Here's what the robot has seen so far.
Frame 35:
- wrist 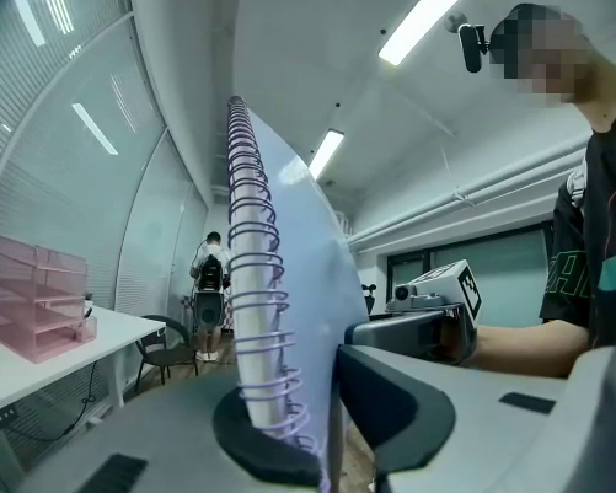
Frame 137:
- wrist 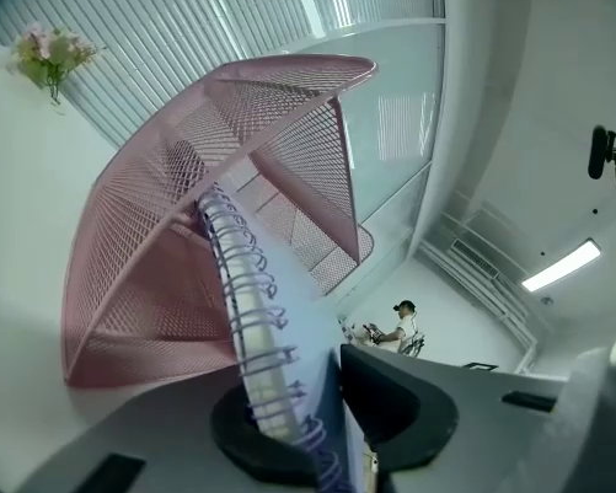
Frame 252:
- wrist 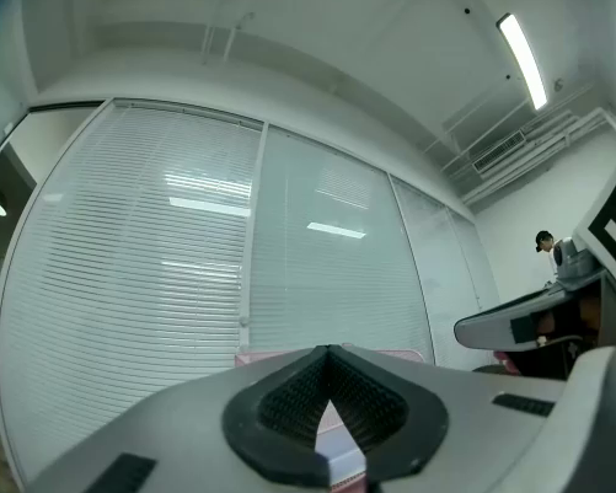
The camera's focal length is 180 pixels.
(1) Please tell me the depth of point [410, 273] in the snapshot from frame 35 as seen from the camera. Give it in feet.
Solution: 9.6
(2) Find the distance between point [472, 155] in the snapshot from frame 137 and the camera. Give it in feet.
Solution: 5.5
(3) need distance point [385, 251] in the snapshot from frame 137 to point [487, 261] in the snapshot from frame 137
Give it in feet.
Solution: 6.0
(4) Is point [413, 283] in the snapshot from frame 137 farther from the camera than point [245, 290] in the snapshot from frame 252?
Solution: yes
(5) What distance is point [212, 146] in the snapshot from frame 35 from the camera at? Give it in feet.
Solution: 8.7
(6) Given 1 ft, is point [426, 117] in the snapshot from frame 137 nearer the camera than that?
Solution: no
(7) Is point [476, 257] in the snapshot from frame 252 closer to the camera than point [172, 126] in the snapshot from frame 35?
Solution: no
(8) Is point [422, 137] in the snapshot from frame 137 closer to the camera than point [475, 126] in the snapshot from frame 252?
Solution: yes
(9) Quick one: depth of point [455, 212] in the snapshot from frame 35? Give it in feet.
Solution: 6.3
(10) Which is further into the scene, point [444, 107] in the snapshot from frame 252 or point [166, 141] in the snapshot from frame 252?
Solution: point [444, 107] in the snapshot from frame 252
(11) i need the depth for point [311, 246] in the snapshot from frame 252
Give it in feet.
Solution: 2.9
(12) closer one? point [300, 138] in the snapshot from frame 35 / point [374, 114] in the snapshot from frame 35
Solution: point [374, 114] in the snapshot from frame 35
